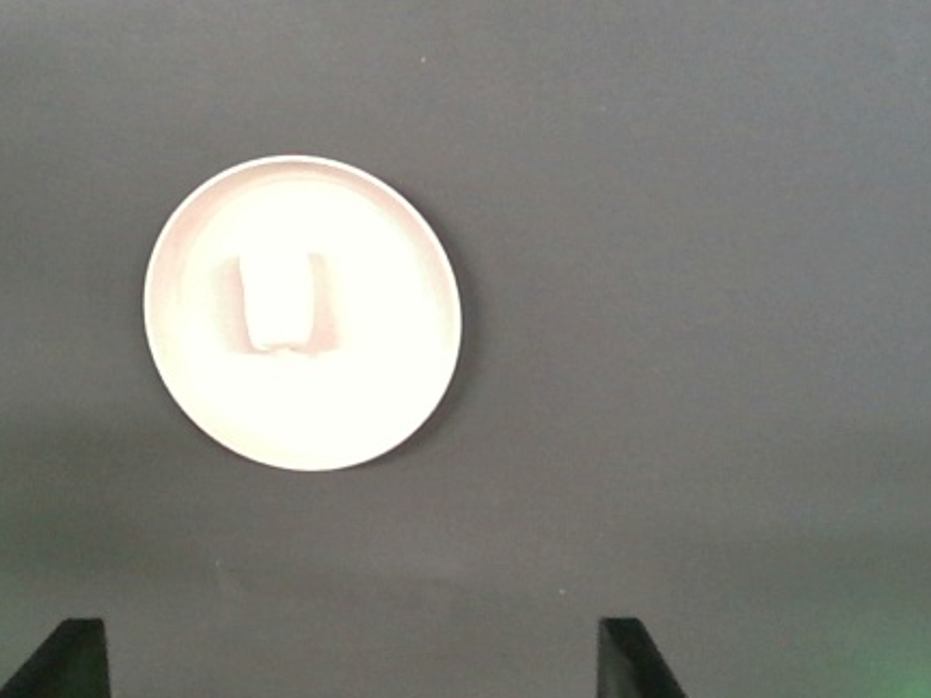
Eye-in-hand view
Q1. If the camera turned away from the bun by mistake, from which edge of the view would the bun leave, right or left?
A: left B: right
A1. A

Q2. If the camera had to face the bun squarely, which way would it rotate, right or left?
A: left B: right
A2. A

